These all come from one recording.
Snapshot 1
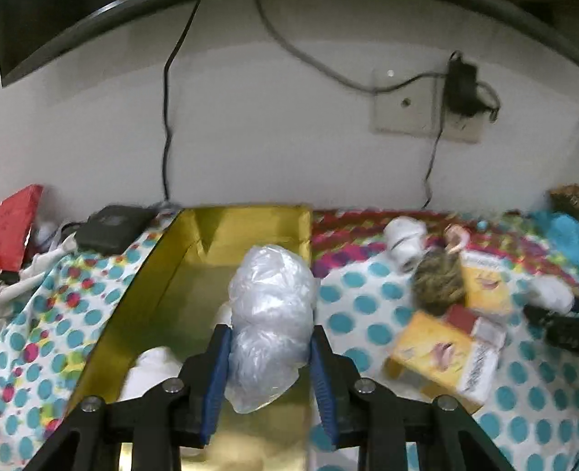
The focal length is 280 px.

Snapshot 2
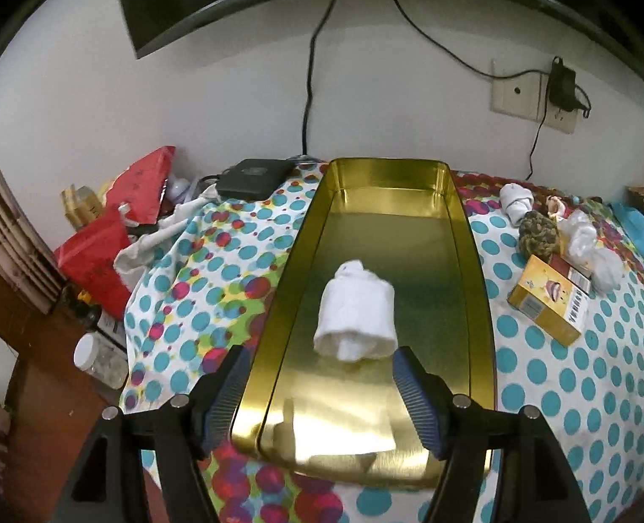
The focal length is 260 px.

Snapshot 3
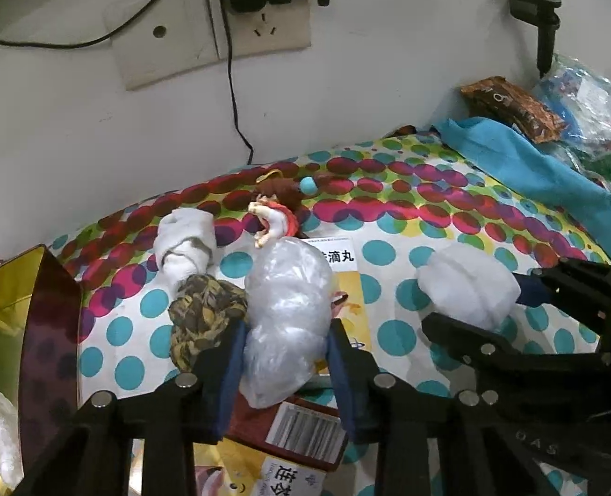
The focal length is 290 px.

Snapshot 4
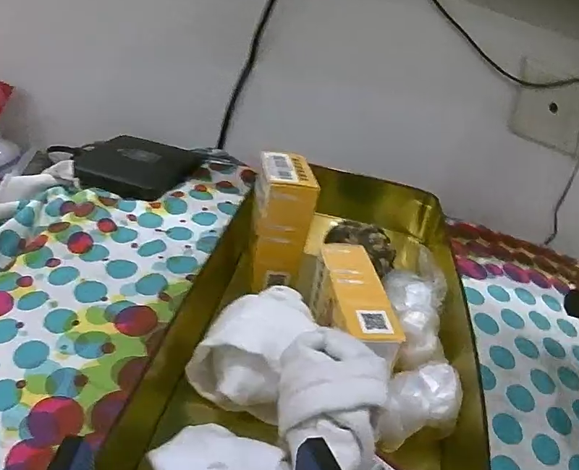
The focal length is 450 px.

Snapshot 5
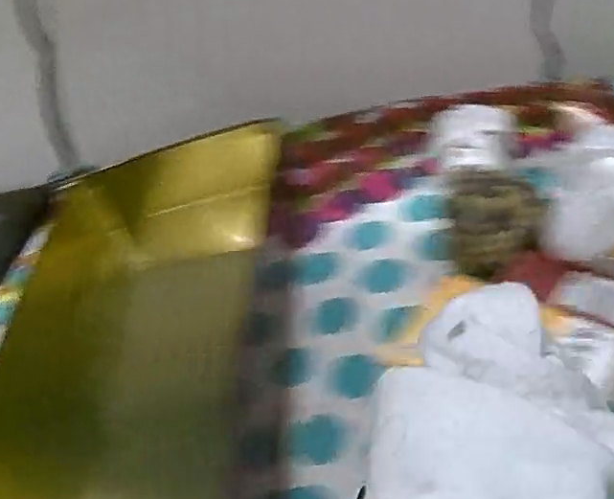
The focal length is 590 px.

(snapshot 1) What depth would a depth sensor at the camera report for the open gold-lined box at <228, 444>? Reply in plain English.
Roughly 14.9 centimeters from the viewpoint.
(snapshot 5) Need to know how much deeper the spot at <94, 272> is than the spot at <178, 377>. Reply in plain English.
About 9.2 centimeters.
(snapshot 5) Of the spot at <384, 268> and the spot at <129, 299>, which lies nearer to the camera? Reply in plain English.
The spot at <384, 268> is closest.
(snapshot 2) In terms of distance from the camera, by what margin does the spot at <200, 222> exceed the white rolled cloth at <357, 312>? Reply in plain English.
The spot at <200, 222> is farther by 20.4 centimeters.
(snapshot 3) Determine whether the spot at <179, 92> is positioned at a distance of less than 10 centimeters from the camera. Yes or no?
No.
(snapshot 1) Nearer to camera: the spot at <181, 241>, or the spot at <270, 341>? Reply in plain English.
The nearer one is the spot at <270, 341>.
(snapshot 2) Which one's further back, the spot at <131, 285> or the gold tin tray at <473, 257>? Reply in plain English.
That's the spot at <131, 285>.
